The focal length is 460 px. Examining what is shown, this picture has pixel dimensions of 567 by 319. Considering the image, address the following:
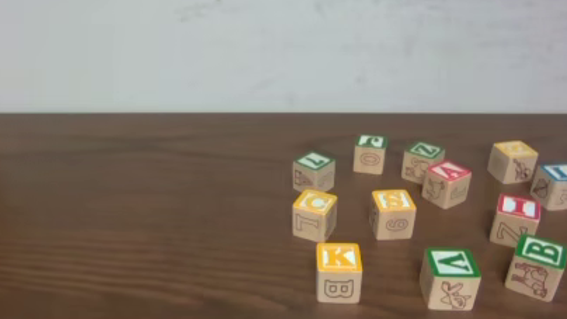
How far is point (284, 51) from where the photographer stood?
59.4cm

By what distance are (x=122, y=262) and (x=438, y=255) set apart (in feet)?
0.80

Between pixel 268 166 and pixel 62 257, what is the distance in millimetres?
225

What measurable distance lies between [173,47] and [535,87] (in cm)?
46.1

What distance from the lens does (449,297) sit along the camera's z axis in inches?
12.12

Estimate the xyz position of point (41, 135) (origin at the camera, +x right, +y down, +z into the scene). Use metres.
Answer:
(-0.322, -0.032, 0.585)

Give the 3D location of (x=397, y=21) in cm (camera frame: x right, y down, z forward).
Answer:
(13.6, -16.4, 56.8)

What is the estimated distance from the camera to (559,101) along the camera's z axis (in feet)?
1.96

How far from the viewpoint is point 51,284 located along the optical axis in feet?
1.11

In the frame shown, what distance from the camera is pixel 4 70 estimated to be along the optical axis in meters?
0.63

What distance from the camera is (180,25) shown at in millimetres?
588

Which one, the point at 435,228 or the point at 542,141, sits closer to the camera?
the point at 435,228

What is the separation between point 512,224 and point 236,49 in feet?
1.27

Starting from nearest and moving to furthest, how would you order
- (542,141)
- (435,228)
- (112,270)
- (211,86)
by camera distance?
(112,270)
(435,228)
(542,141)
(211,86)

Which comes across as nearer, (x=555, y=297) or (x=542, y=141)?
(x=555, y=297)

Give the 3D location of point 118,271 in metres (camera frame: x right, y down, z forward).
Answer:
(-0.132, 0.089, 0.350)

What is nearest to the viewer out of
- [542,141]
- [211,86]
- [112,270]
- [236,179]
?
[112,270]

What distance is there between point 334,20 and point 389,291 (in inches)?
14.12

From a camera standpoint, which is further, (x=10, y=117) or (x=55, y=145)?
(x=10, y=117)

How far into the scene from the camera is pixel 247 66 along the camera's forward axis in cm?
60.6

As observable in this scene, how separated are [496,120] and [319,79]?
0.740 ft

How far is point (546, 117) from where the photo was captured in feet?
1.95

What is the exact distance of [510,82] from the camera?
59.1 cm
